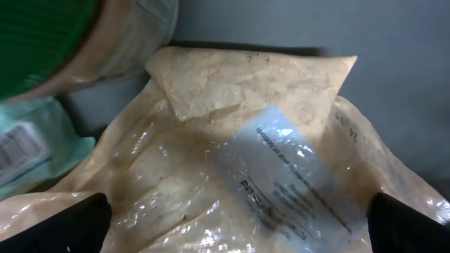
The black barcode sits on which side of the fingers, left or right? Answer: left
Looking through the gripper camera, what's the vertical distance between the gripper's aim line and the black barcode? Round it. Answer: 0.03 meters up
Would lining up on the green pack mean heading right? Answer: no
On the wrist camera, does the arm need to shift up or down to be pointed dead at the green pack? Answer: up
